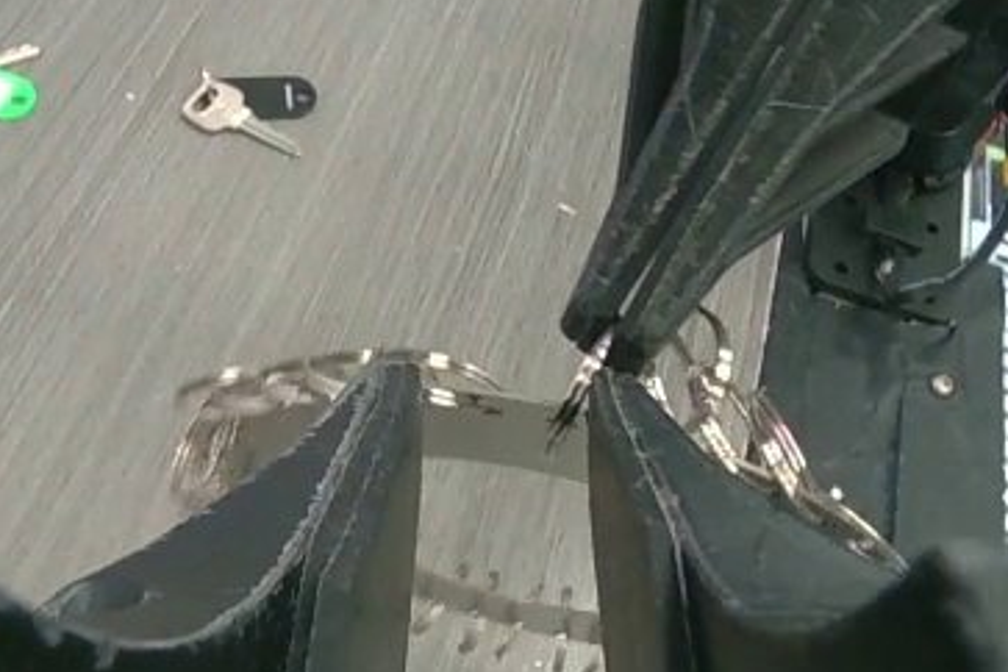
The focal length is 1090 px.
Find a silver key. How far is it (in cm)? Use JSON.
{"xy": [217, 106], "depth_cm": 46.4}
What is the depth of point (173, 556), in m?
0.081
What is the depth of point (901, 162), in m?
0.496
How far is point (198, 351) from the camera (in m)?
0.402
